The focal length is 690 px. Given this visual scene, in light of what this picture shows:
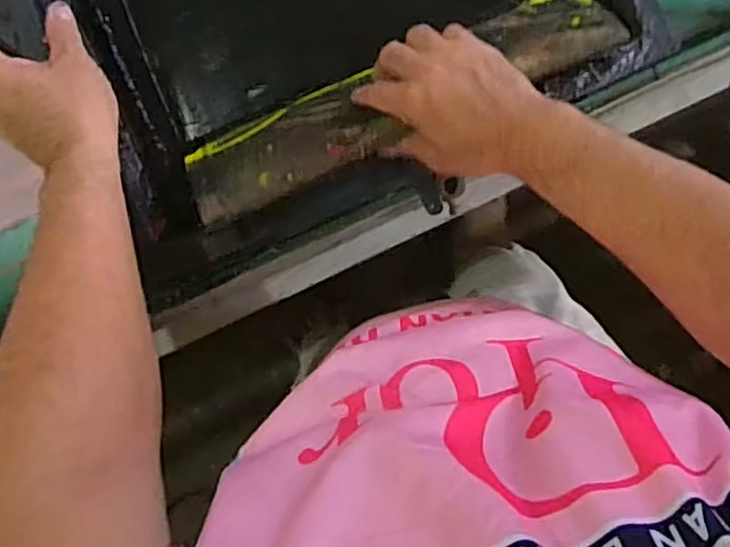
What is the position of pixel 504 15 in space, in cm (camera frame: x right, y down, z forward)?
(13.0, -23.9, 60.9)

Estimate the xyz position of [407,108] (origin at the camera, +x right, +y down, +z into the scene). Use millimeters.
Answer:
(33, -126, 518)

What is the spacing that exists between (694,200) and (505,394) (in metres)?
0.175

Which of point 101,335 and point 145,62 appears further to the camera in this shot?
point 145,62

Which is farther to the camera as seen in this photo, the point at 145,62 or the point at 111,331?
the point at 145,62

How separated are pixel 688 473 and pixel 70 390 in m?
0.336

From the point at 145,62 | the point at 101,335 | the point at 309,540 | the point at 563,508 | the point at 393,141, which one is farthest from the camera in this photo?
the point at 145,62

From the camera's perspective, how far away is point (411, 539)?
317 millimetres

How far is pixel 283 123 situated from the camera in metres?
0.597

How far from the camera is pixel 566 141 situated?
1.534ft

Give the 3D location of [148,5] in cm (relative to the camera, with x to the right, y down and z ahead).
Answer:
(-19.6, -24.5, 63.2)

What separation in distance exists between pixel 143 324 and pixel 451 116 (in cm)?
26.5

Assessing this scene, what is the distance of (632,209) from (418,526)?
0.812ft

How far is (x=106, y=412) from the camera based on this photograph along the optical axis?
1.461 ft

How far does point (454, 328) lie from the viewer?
19.29 inches

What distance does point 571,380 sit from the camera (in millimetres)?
374

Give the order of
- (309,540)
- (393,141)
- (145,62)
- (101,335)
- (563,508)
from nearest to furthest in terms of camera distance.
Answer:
(563,508) < (309,540) < (101,335) < (393,141) < (145,62)

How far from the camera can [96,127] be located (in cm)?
53.6

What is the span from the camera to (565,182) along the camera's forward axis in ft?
1.552

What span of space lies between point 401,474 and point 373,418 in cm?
6.0

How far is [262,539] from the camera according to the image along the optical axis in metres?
0.346

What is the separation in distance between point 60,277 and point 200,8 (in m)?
0.304

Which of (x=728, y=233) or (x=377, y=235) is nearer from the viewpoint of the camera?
(x=728, y=233)
